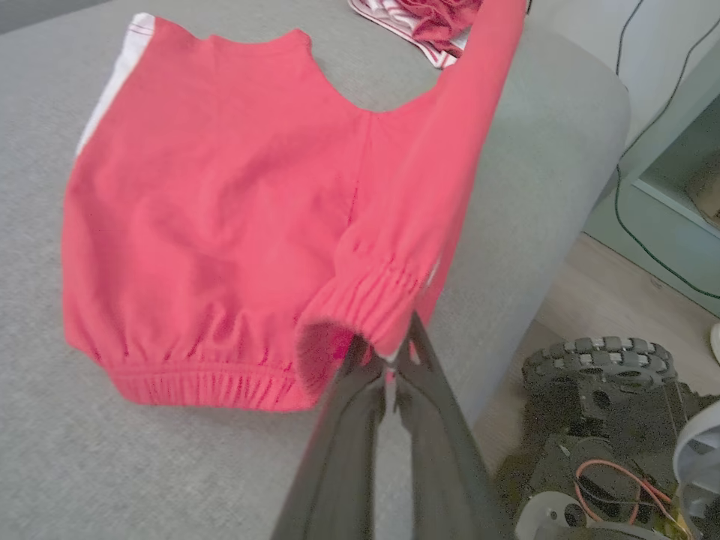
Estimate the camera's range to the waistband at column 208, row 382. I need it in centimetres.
Estimated at 16.3 cm.
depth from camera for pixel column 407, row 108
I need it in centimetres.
That's 30.7 cm.
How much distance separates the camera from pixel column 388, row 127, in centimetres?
It's about 29.1 cm away.
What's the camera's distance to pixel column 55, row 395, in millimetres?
It's about 169 mm away.
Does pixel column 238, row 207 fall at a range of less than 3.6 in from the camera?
no
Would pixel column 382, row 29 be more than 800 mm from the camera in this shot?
no
